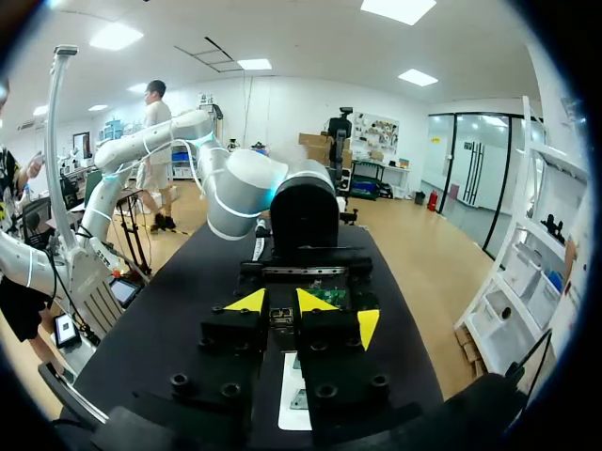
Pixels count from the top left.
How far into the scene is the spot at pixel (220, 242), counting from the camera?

638 mm

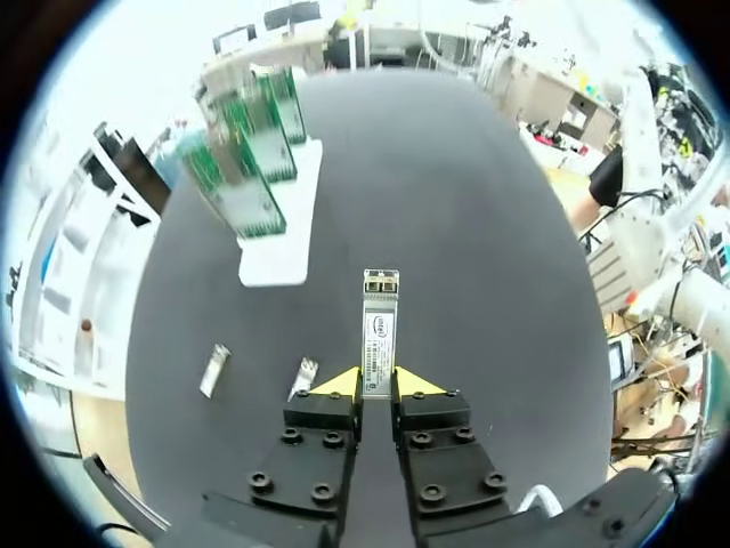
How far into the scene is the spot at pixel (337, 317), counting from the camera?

225 mm

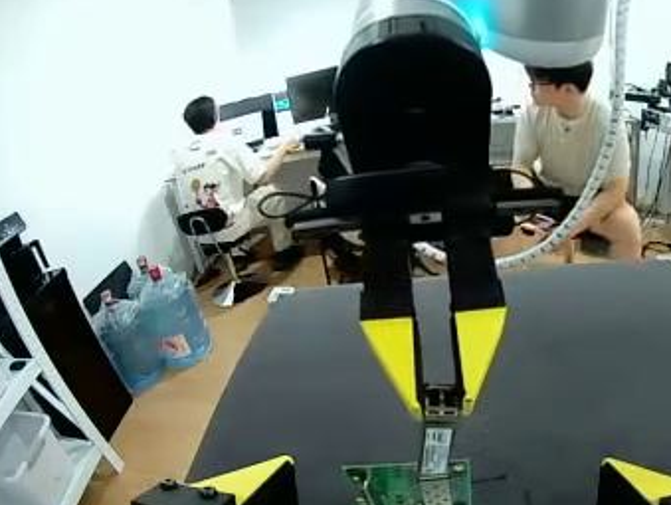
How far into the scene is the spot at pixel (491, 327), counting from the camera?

172 mm

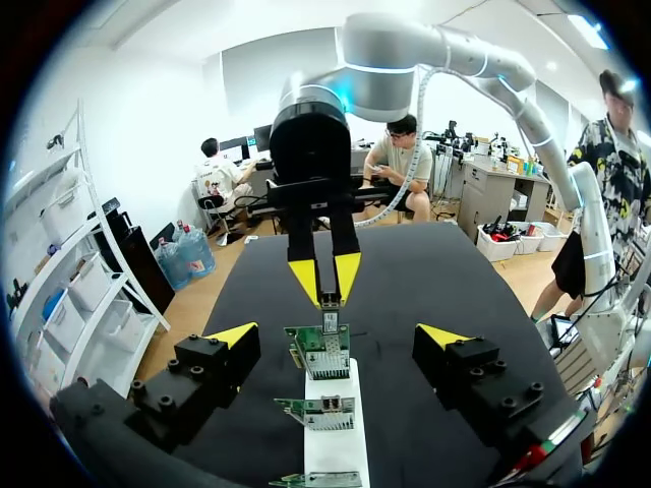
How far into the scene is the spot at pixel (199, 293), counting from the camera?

1554 mm

